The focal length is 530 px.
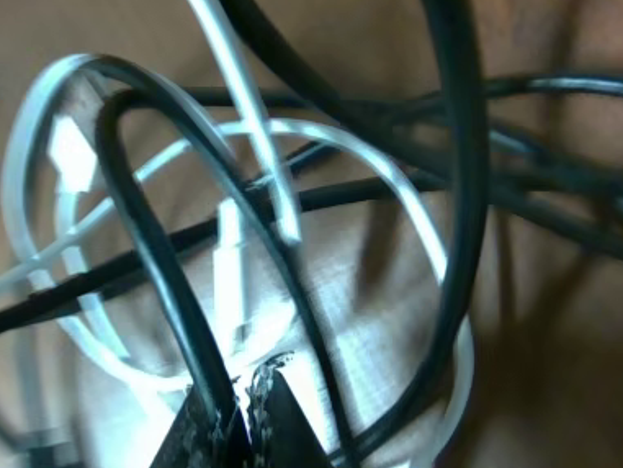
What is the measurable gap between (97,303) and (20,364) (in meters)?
0.045

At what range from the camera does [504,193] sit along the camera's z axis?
12.3 cm

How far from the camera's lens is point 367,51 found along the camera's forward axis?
138 millimetres

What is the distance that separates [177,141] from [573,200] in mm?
105

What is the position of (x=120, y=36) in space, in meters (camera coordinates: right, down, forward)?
(-0.064, -0.066, 0.171)

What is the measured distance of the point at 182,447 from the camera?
0.221ft

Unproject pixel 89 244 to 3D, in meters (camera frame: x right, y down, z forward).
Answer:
(-0.075, 0.004, 0.170)

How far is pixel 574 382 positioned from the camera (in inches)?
4.62

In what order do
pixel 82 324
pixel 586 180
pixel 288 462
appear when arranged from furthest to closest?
pixel 82 324, pixel 586 180, pixel 288 462

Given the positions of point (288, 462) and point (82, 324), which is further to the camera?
point (82, 324)

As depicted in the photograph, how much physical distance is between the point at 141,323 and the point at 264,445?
0.103 metres

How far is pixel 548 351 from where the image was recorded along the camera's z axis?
0.392 feet

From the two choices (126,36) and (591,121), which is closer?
(591,121)

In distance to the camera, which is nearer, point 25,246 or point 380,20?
point 380,20

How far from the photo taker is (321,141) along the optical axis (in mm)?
141

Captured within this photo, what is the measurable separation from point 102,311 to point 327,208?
0.271 ft

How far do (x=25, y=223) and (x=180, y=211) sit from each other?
2.78 inches

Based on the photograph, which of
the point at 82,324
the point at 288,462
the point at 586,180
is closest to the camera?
the point at 288,462

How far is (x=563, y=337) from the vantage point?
0.389 feet

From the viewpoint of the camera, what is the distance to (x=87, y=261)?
170 mm

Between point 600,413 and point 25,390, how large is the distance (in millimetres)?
172

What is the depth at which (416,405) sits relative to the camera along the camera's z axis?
12.7cm

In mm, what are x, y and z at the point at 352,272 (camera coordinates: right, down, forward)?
(10, 10, 136)
